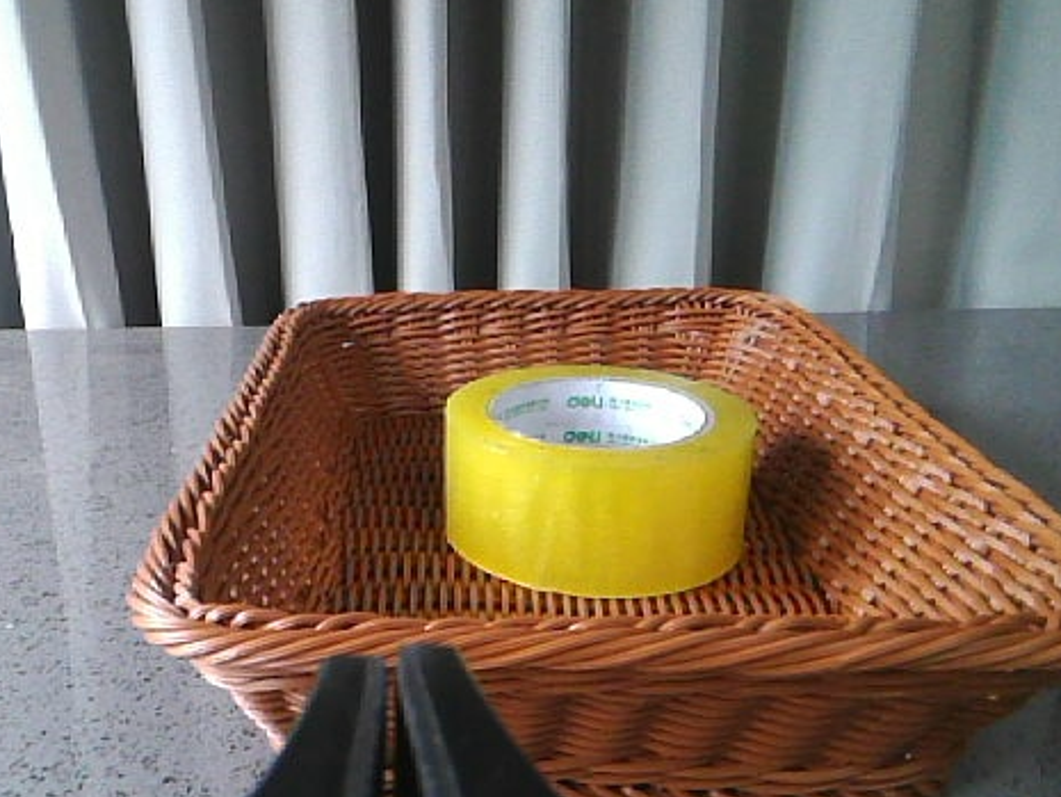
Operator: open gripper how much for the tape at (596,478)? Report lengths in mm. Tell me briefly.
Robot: About 105 millimeters, judging by the image.
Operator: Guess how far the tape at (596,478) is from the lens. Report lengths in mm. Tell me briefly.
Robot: Roughly 359 millimeters from the viewpoint.
